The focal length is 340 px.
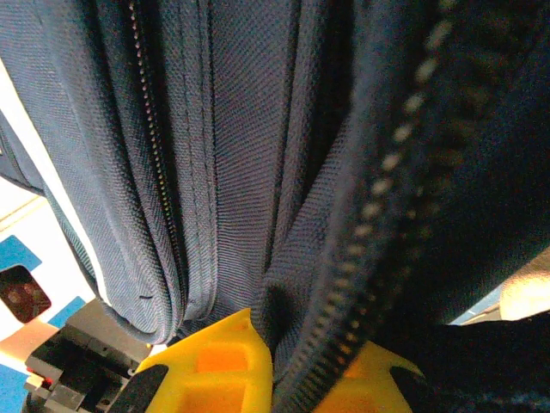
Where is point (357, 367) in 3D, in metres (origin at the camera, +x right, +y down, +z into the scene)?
(0.016, 0.030, 0.063)

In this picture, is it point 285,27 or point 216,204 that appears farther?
point 216,204

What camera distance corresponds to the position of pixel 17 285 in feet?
0.812

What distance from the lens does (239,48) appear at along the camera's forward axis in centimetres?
6.4

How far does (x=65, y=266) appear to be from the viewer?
761mm

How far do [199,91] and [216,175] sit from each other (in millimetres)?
21

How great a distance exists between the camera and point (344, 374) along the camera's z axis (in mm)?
61

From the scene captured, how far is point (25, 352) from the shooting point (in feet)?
0.759

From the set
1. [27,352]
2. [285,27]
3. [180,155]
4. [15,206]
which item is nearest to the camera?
[285,27]

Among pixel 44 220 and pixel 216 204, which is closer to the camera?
pixel 216 204

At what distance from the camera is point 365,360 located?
0.065m

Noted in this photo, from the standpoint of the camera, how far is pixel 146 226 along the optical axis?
101 millimetres

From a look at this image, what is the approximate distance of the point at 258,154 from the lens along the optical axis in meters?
0.076

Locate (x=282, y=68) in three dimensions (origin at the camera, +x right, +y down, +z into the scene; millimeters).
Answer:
(2, -25, 62)

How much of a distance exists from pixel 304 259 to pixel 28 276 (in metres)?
0.283

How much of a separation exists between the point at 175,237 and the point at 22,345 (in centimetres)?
21.4

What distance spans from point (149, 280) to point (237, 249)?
0.129ft

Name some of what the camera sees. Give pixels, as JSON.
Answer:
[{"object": "zipper track", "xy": [369, 231]}]
